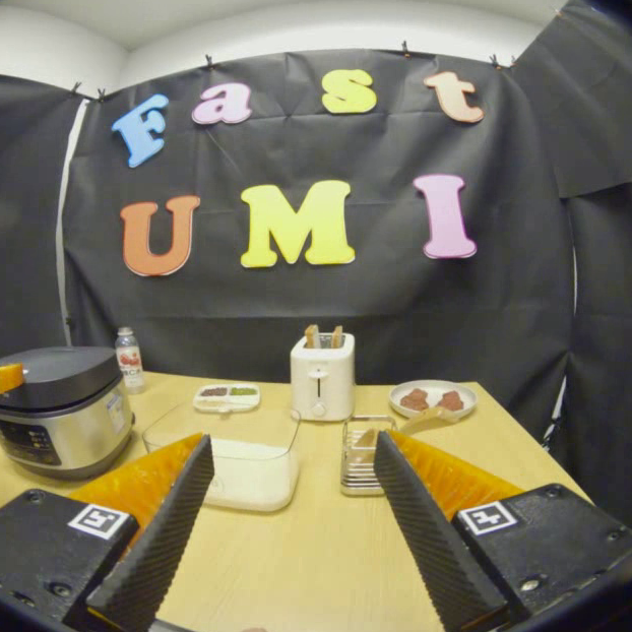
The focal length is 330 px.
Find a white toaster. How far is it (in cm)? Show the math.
Pixel: (320, 364)
Endpoints: (291, 377), (353, 377)
Span in pixels = 353 - 291 = 62 px
True span ≈ 11.9 cm
Distance from the camera = focal length × true span / span in pixels = 330 × 11.9 / 62 = 63.3 cm
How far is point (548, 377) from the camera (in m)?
0.809
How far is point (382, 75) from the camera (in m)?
0.876
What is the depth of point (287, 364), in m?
0.977
